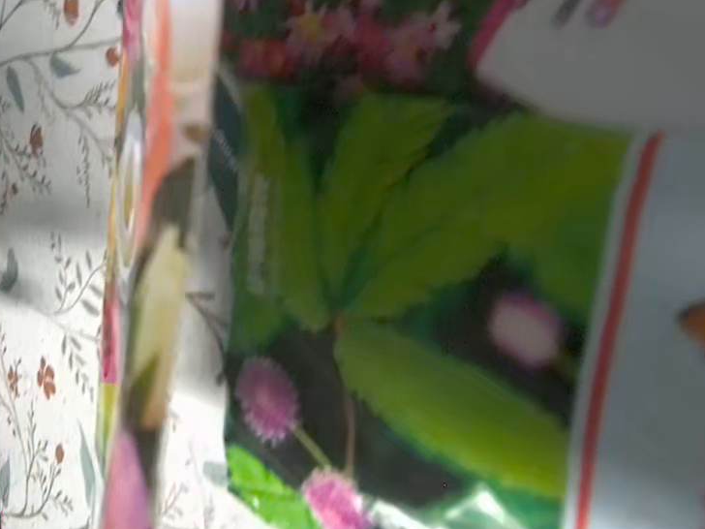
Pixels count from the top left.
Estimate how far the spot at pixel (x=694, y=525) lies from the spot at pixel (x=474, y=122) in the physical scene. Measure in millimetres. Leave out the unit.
62

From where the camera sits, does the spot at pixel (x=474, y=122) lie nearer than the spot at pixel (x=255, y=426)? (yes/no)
Yes

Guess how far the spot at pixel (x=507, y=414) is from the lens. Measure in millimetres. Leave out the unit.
127

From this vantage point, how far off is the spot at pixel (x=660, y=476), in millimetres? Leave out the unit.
117

